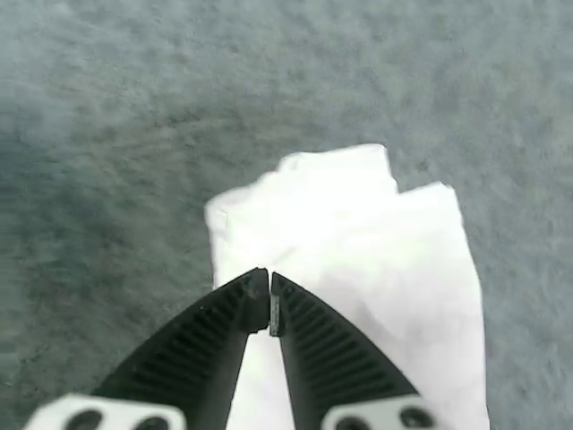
- closest between the surface at (209, 124) and the surface at (222, 321): the surface at (222, 321)
- depth margin the surface at (70, 174) over the surface at (374, 382): 10 cm
- camera depth of the surface at (243, 65): 20 cm
- the surface at (505, 417) vs the surface at (28, 412) depth delta: 6 cm
- range the surface at (243, 65) to the surface at (505, 417): 25 cm
- Euclidean distance the surface at (374, 382) to the surface at (209, 124): 15 cm
- direct distance the surface at (70, 174)–the surface at (222, 321): 12 cm
